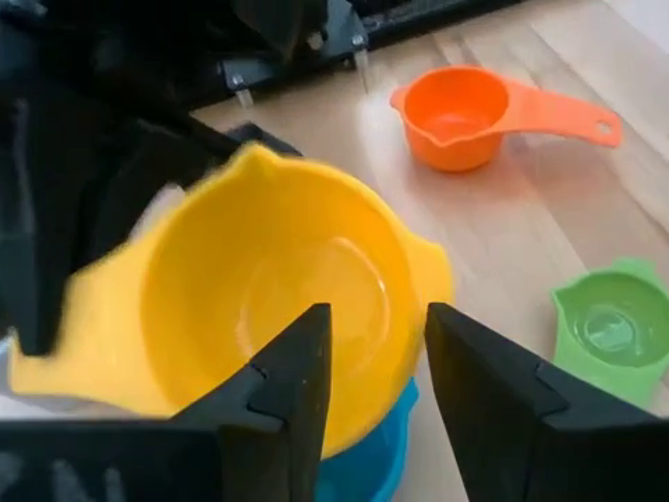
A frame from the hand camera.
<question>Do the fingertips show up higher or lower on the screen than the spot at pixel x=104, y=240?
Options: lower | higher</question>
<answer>lower</answer>
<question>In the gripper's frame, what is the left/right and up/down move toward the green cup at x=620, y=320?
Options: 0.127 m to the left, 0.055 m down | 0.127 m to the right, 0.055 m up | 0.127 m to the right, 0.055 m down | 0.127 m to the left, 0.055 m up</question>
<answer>0.127 m to the right, 0.055 m down</answer>
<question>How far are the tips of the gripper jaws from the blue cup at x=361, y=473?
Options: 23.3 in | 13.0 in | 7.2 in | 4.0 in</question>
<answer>4.0 in</answer>
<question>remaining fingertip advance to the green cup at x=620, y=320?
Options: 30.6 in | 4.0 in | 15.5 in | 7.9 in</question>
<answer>4.0 in</answer>
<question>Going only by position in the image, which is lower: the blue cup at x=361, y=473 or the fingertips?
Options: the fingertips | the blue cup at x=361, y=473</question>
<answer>the blue cup at x=361, y=473</answer>
